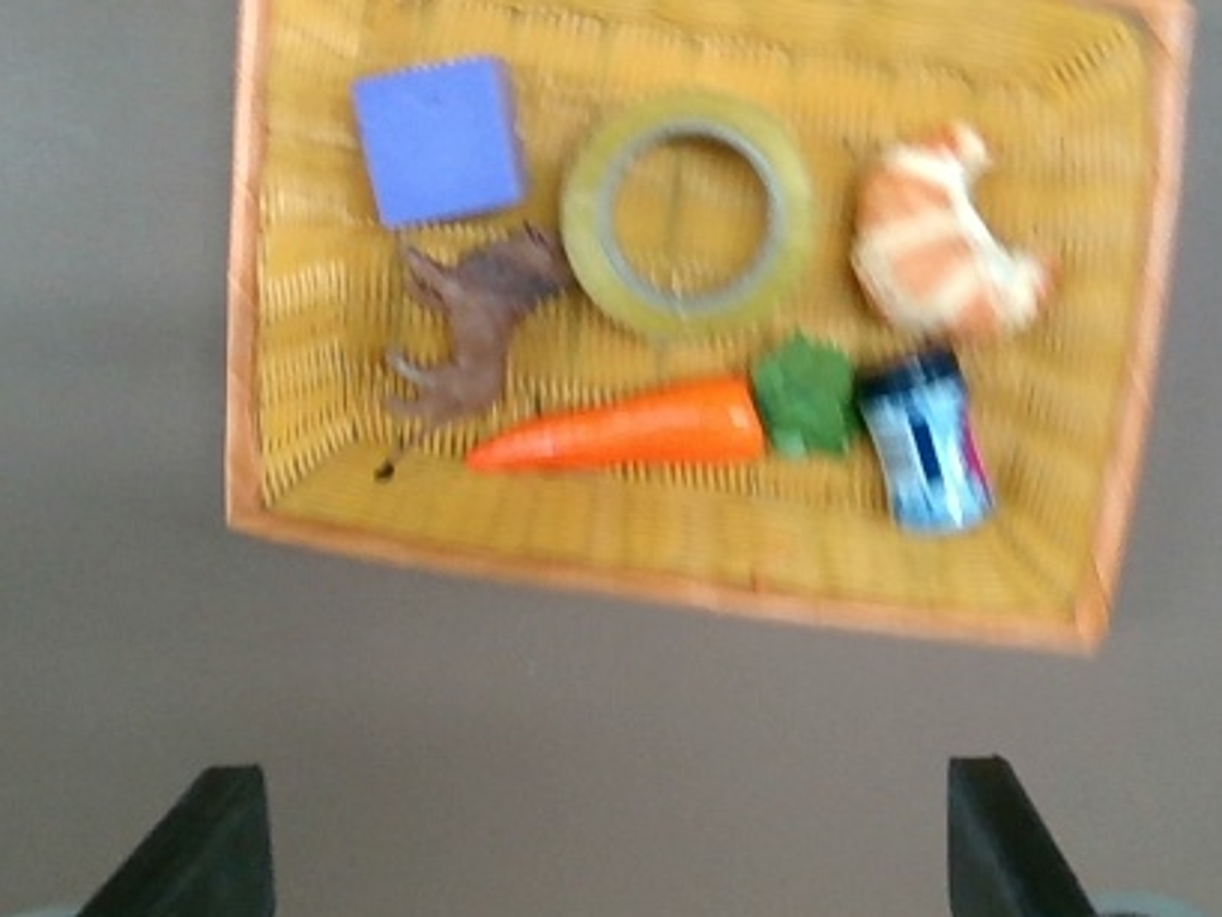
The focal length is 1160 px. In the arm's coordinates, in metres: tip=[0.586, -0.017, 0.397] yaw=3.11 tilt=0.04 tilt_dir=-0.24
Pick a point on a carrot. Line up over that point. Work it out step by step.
Carrot: at (703, 419)
Going straight down, the gripper lands at: (687, 400)
Gap right in the picture ≈ 0.007 m
Gap up in the picture ≈ -0.009 m
Picture right, in the arm's axes = (cos(yaw), sin(yaw)) = (cos(3.11), sin(3.11)) = (-1.000, 0.032)
Picture up, in the arm's axes = (-sin(yaw), cos(yaw)) = (-0.032, -1.000)
Move = gap right × picture right + gap up × picture up = 0.007 × (-1.000, 0.032) + (-0.009) × (-0.032, -1.000) = (-0.007, 0.009) m
Target = tip + move = (0.586, -0.017) + (-0.007, 0.009) = (0.579, -0.008) m
Length of the move = √((-0.007)² + 0.009²) = 0.011 m
Already lined up (within 0.02 m)? 0.011 < 0.02, so yes
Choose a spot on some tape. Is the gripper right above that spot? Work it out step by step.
Tape: at (664, 315)
Going straight down, the gripper lands at: (687, 400)
Gap right in the picture ≈ -0.010 m
Gap up in the picture ≈ 0.039 m
Picture right, in the arm's axes = (cos(yaw), sin(yaw)) = (cos(3.11), sin(3.11)) = (-1.000, 0.032)
Picture up, in the arm's axes = (-sin(yaw), cos(yaw)) = (-0.032, -1.000)
Move = gap right × picture right + gap up × picture up = -0.010 × (-1.000, 0.032) + 0.039 × (-0.032, -1.000) = (0.009, -0.039) m
Target = tip + move = (0.586, -0.017) + (0.009, -0.039) = (0.595, -0.056) m
Length of the move = √(0.009² + (-0.039)²) = 0.040 m
Lined up (within 0.02 m)? 0.040 ≥ 0.02, so no
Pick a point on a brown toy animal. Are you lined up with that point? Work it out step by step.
Brown toy animal: at (512, 276)
Going straight down, the gripper lands at: (687, 400)
Gap right in the picture ≈ -0.080 m
Gap up in the picture ≈ 0.058 m
Picture right, in the arm's axes = (cos(yaw), sin(yaw)) = (cos(3.11), sin(3.11)) = (-1.000, 0.032)
Picture up, in the arm's axes = (-sin(yaw), cos(yaw)) = (-0.032, -1.000)
Move = gap right × picture right + gap up × picture up = -0.080 × (-1.000, 0.032) + 0.058 × (-0.032, -1.000) = (0.078, -0.061) m
Target = tip + move = (0.586, -0.017) + (0.078, -0.061) = (0.664, -0.078) m
Length of the move = √(0.078² + (-0.061)²) = 0.099 m
Lined up (within 0.02 m)? 0.099 ≥ 0.02, so no
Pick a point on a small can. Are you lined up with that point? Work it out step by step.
Small can: at (930, 464)
Going straight down, the gripper lands at: (687, 400)
Gap right in the picture ≈ 0.108 m
Gap up in the picture ≈ -0.029 m
Picture right, in the arm's axes = (cos(yaw), sin(yaw)) = (cos(3.11), sin(3.11)) = (-1.000, 0.032)
Picture up, in the arm's axes = (-sin(yaw), cos(yaw)) = (-0.032, -1.000)
Move = gap right × picture right + gap up × picture up = 0.108 × (-1.000, 0.032) + (-0.029) × (-0.032, -1.000) = (-0.107, 0.032) m
Target = tip + move = (0.586, -0.017) + (-0.107, 0.032) = (0.479, 0.015) m
Length of the move = √((-0.107)² + 0.032²) = 0.112 m
Lined up (within 0.02 m)? 0.112 ≥ 0.02, so no
